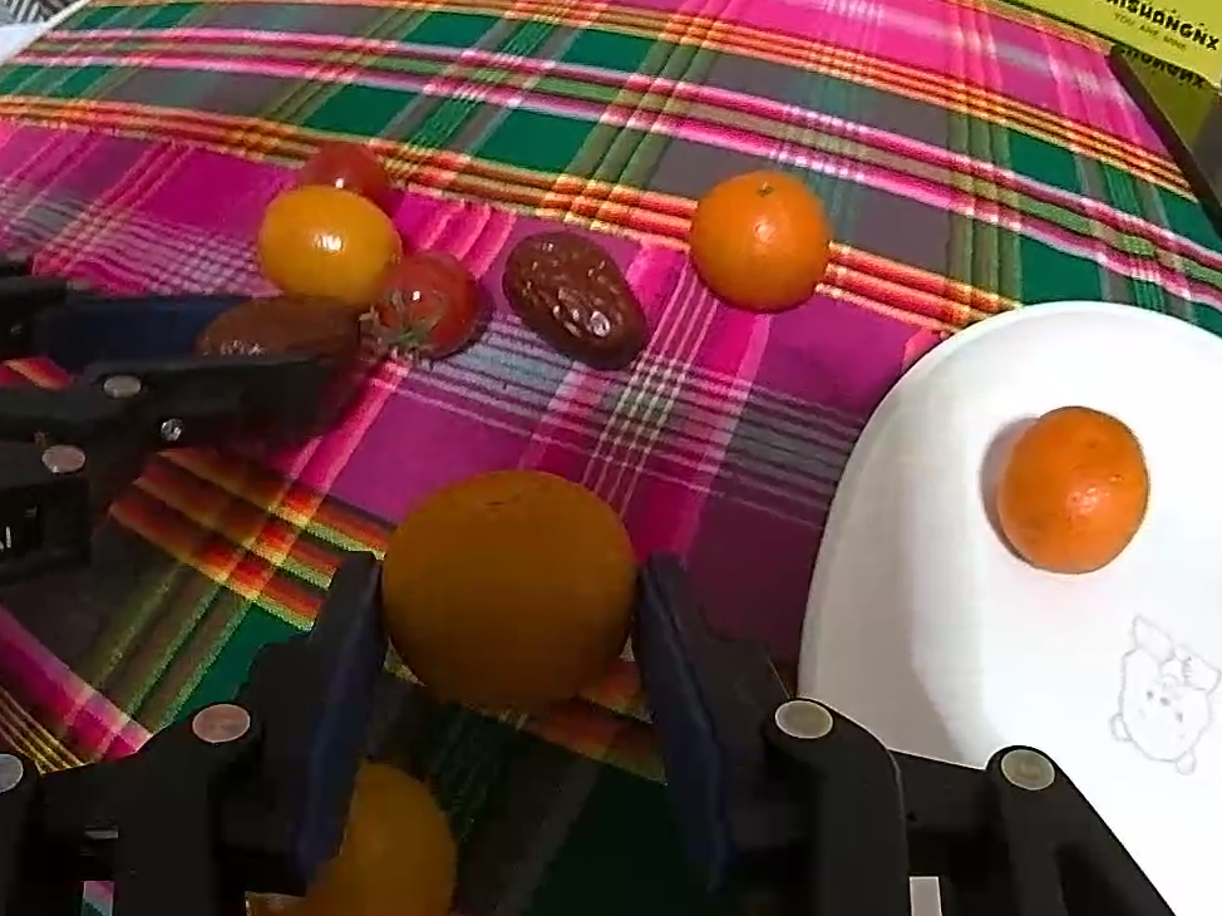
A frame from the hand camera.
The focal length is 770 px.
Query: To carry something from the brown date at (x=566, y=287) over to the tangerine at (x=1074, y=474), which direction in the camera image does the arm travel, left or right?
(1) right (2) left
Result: (1)
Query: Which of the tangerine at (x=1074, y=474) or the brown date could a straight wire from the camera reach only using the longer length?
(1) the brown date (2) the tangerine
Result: (1)
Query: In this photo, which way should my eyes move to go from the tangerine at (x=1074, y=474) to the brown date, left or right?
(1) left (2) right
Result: (1)
